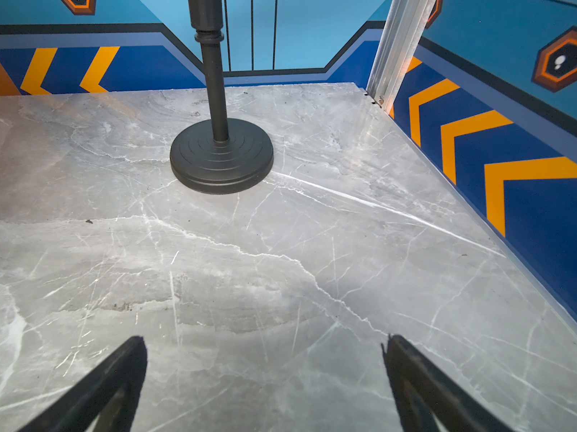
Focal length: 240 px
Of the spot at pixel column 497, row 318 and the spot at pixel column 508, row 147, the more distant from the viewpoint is the spot at pixel column 508, row 147.
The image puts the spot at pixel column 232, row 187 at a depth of 9.3 inches.
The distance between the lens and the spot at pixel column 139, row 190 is 9.0 inches.
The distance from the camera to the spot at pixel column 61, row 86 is 13.2 inches.
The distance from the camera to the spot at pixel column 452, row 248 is 9.0 inches.
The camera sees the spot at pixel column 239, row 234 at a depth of 8.3 inches.
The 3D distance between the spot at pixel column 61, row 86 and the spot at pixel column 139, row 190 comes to 11.1 inches.
